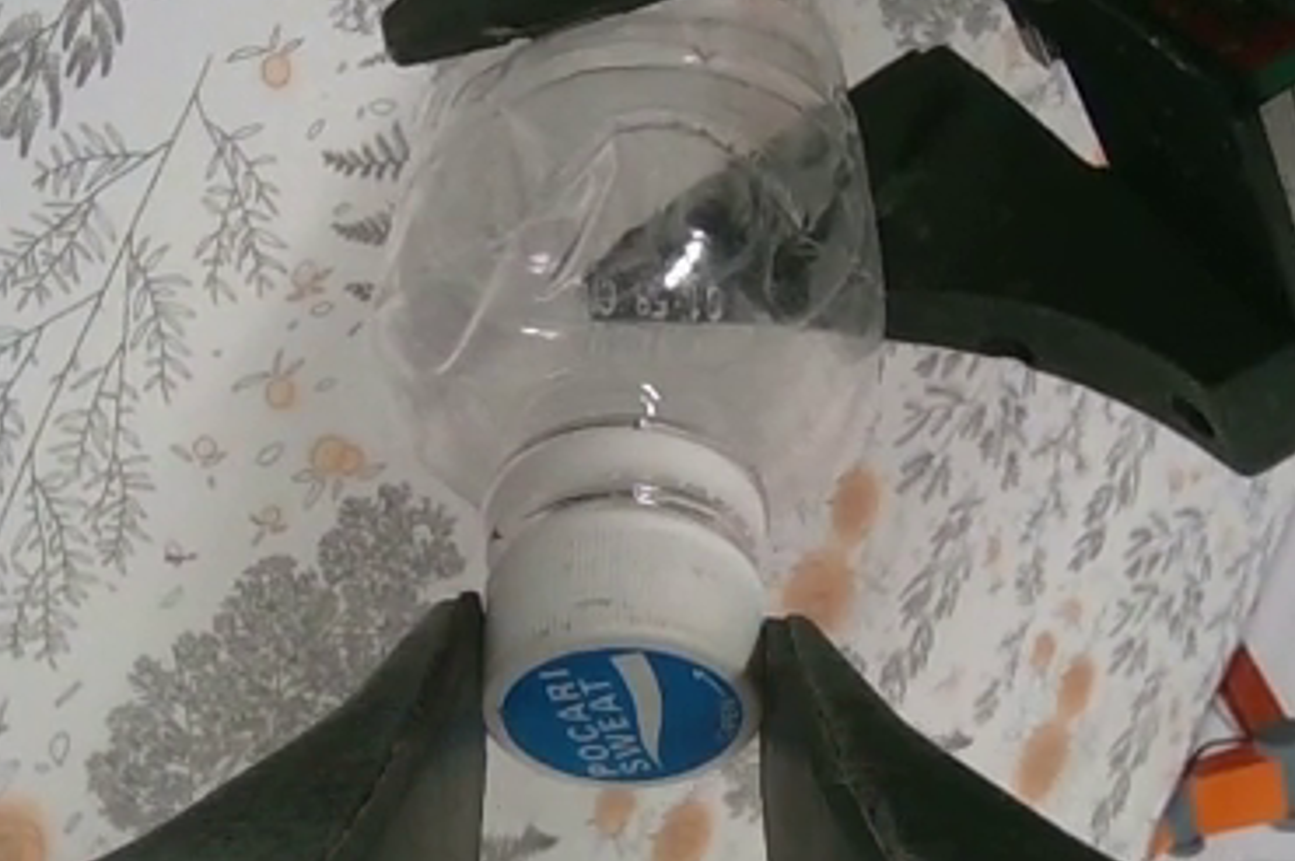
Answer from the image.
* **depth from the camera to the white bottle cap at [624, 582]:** 13.6 cm
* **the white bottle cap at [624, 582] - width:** 2.8 cm
